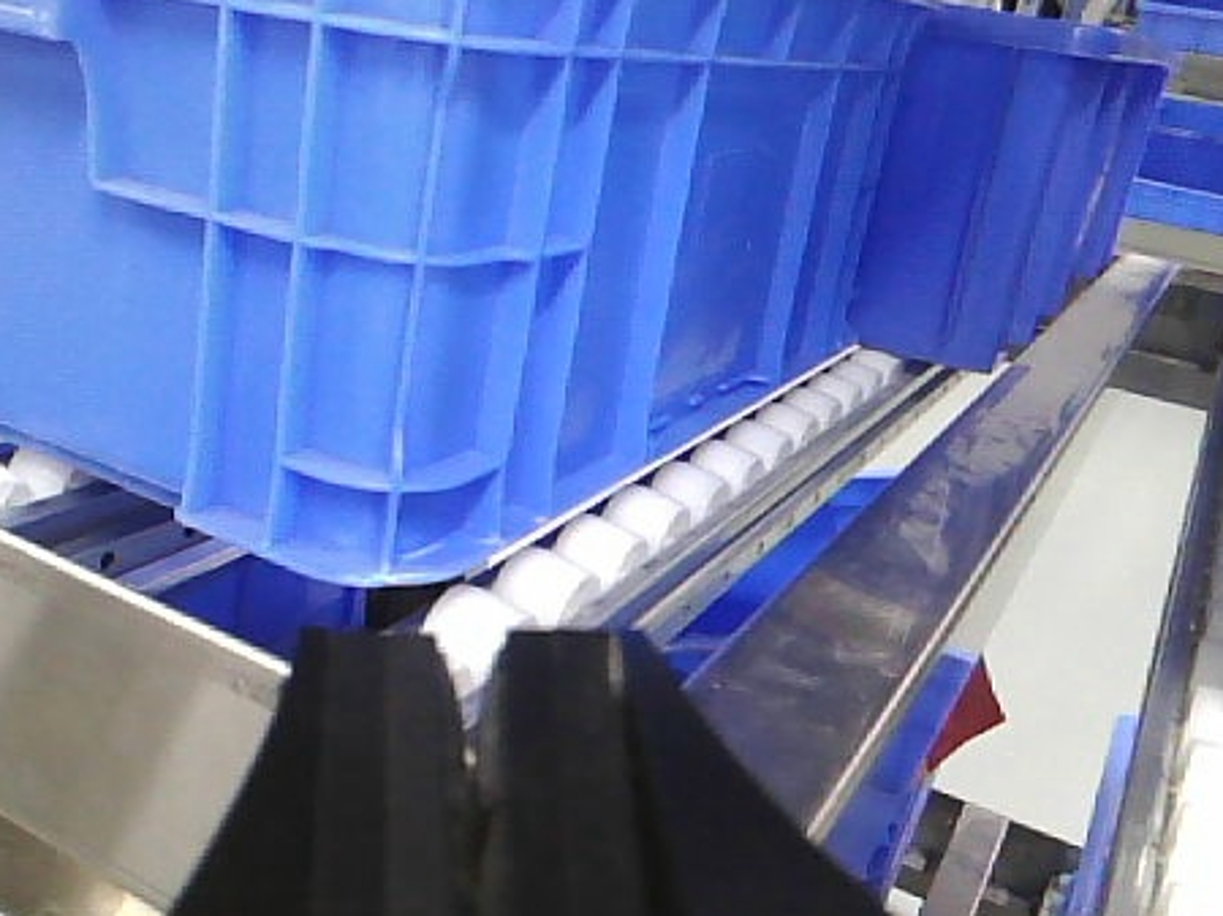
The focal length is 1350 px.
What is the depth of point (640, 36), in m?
0.360
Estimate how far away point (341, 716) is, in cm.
9.7
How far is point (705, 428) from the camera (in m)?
0.486
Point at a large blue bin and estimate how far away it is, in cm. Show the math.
Position in the image: (1017, 142)
Opposite edges: (962, 366), (1048, 21)
Apparent size = sqrt((1048 - 962)^2 + (366 - 21)^2) = 356 px
Physical size ≈ 16.9 cm
Distance = focal length * physical size / apparent size = 1350 * 16.9 / 356 = 64.1 cm
